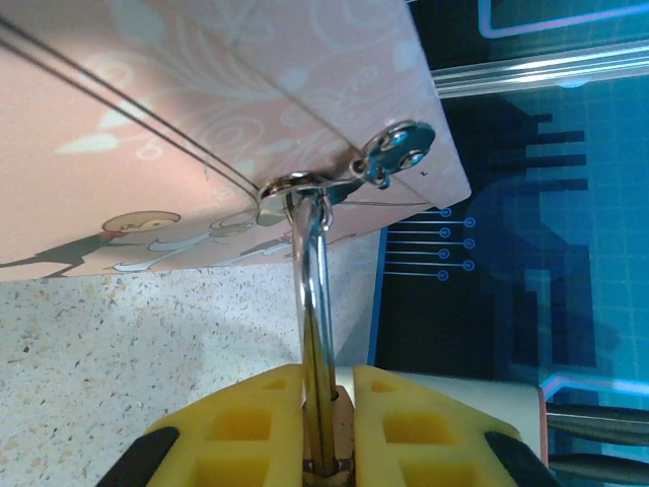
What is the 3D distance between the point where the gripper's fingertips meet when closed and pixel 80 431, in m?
0.131

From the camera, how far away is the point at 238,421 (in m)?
0.072

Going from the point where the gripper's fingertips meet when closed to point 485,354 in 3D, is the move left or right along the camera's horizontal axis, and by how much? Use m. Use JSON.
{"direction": "right", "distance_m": 0.235}

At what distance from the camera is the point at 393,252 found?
67.9cm

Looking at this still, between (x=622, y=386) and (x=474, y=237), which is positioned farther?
(x=474, y=237)

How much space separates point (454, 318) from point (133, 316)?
0.521 m

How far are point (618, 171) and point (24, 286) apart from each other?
0.721 meters

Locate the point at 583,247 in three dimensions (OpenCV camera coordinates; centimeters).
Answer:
(38.1, 0.6, 57.5)

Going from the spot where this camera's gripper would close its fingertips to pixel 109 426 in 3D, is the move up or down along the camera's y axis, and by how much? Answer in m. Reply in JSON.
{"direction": "down", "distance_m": 0.048}

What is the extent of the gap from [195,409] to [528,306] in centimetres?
60.5

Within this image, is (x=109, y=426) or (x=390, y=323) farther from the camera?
(x=390, y=323)

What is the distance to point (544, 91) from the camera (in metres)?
0.672

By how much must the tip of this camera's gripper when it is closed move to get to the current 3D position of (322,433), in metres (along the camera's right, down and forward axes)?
(-0.002, -0.001, -0.025)

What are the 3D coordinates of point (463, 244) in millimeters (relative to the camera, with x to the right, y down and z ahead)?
(227, 2, 641)

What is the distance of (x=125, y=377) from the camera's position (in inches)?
7.15

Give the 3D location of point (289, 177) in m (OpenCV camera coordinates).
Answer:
(-0.006, -0.012, 0.071)

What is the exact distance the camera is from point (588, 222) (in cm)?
58.3

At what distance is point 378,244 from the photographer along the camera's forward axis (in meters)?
0.611

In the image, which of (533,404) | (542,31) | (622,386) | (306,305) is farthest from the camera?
(542,31)

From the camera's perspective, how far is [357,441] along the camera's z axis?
6.3 cm

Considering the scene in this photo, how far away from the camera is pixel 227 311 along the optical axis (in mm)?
255

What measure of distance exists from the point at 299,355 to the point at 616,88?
66.3 centimetres

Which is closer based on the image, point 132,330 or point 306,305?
point 306,305

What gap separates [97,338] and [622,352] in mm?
613

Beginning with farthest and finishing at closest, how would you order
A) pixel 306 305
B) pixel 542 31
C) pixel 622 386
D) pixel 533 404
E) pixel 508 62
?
pixel 508 62, pixel 542 31, pixel 622 386, pixel 533 404, pixel 306 305

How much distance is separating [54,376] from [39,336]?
0.059ft

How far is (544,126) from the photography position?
65.3cm
